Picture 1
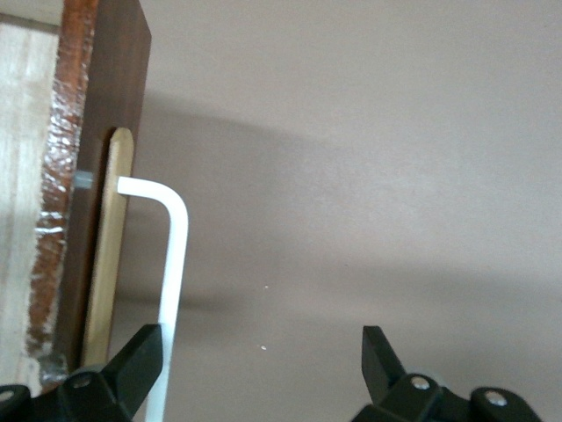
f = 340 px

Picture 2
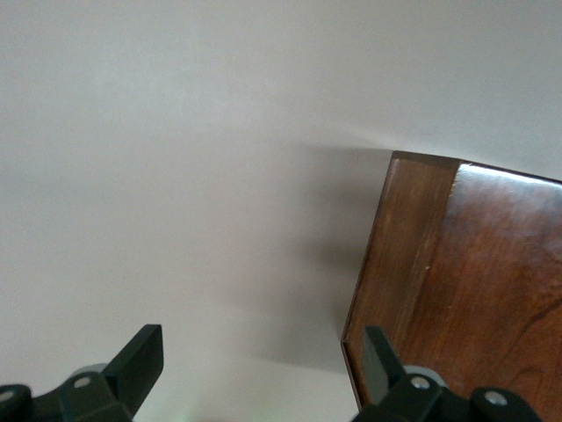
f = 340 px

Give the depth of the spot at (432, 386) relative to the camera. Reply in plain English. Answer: The spot at (432, 386) is at a depth of 0.116 meters.
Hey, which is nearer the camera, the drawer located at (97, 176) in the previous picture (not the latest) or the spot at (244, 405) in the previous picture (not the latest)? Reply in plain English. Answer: The drawer located at (97, 176) in the previous picture (not the latest) and the spot at (244, 405) in the previous picture (not the latest) differ in depth, and the closer of them is the drawer located at (97, 176) in the previous picture (not the latest).
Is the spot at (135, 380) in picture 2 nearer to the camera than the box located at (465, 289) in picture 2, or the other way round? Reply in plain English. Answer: Measured from the camera, the closer of the box located at (465, 289) in picture 2 and the spot at (135, 380) in picture 2 is the spot at (135, 380) in picture 2.
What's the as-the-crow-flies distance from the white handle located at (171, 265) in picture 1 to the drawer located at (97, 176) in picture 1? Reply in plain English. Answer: The white handle located at (171, 265) in picture 1 and the drawer located at (97, 176) in picture 1 sit about 0.046 meters from each other.
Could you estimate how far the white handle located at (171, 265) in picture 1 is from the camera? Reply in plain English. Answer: The scene depth at the white handle located at (171, 265) in picture 1 is 0.146 meters.
